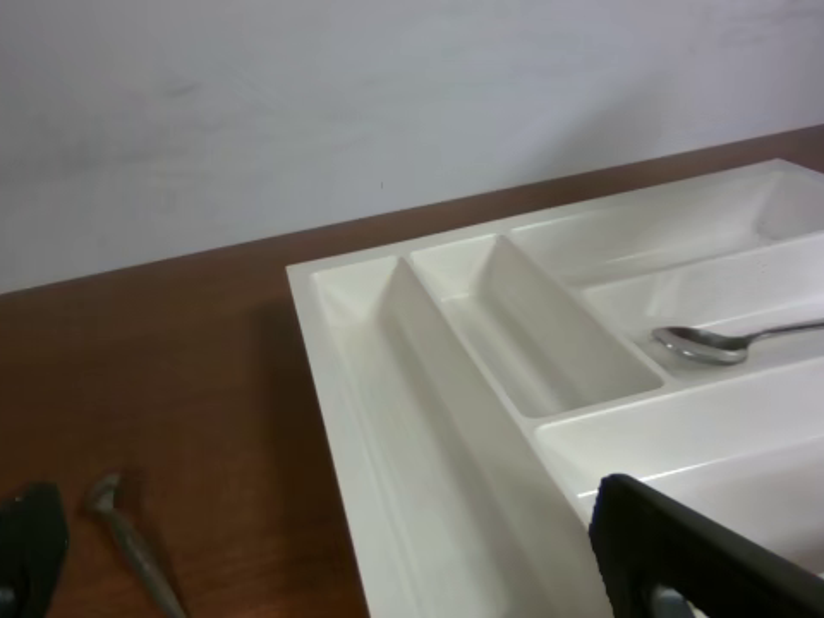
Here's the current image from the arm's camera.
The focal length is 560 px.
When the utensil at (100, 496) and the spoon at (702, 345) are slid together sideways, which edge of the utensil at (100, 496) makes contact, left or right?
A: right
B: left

A

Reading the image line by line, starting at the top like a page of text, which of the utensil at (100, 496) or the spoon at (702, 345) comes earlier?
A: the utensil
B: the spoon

B

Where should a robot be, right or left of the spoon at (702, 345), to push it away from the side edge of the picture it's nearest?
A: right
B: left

A

